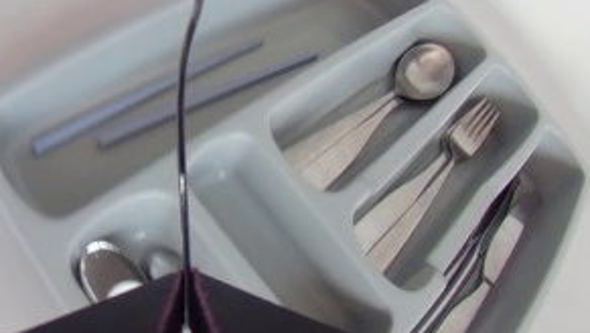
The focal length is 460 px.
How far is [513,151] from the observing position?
31.9cm

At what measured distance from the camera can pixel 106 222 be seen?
0.191 m

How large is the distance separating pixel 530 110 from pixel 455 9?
0.337 feet

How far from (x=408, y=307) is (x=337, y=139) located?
126 mm

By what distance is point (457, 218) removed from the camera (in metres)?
0.291

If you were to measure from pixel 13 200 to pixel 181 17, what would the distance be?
0.146m

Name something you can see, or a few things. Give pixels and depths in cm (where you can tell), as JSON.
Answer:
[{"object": "tray", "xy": [236, 169], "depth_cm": 23.9}, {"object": "fork", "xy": [465, 135], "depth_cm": 35.2}, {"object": "slim metal utensil", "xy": [183, 76]}]

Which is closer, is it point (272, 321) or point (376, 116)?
point (272, 321)

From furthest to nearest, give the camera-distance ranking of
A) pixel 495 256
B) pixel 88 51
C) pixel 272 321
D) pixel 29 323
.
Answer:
1. pixel 495 256
2. pixel 88 51
3. pixel 29 323
4. pixel 272 321

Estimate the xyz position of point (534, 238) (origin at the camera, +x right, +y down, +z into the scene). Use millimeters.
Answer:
(185, 53, 316)

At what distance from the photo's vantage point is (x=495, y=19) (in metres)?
0.534

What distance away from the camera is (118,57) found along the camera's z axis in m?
0.242

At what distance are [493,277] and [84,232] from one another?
0.886 ft

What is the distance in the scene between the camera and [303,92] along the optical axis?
9.93 inches

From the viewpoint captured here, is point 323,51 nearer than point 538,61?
Yes

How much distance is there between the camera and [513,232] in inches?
13.24

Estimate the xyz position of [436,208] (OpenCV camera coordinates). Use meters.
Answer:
(0.100, 0.028, 0.310)

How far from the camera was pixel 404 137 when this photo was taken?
30.5 centimetres
